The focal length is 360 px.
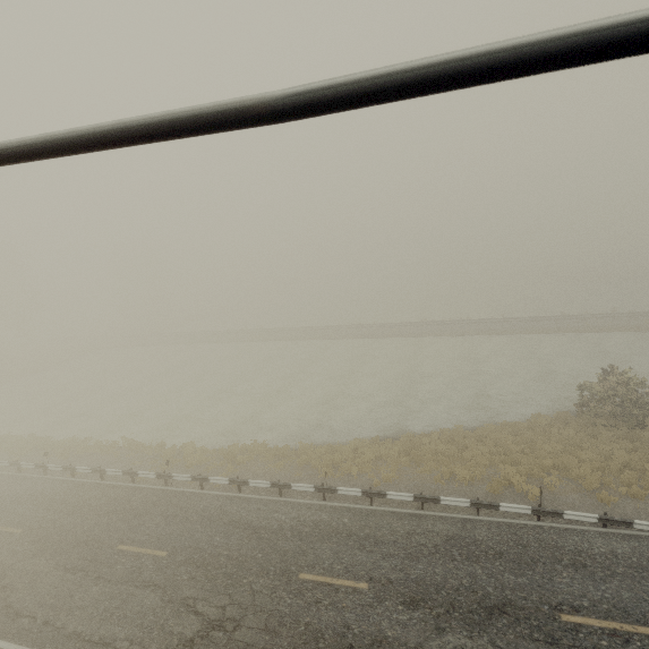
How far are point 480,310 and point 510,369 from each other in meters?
25.5

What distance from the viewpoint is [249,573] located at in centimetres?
1207

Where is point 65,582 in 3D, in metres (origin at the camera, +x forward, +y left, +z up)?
(12.46, 9.01, -8.97)

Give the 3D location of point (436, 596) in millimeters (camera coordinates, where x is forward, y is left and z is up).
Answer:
(10706, -3265, -7940)

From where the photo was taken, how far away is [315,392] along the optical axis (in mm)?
29500

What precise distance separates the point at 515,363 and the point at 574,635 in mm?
24219

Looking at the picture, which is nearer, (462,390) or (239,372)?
(462,390)

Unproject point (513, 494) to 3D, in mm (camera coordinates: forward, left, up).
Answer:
(14948, -7679, -6916)

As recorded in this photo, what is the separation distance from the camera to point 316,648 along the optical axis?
9.65 meters

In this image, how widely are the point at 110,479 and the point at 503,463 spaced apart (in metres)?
19.8

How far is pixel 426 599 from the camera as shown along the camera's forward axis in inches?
419

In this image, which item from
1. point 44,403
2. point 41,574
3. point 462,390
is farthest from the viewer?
point 44,403

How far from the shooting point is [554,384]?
2587cm

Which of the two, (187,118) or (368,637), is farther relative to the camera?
(368,637)

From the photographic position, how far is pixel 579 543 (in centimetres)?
1213

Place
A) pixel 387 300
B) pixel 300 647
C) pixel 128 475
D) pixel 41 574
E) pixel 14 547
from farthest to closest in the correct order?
1. pixel 387 300
2. pixel 128 475
3. pixel 14 547
4. pixel 41 574
5. pixel 300 647

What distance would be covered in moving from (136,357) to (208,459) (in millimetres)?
34443

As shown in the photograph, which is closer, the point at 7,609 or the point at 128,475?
the point at 7,609
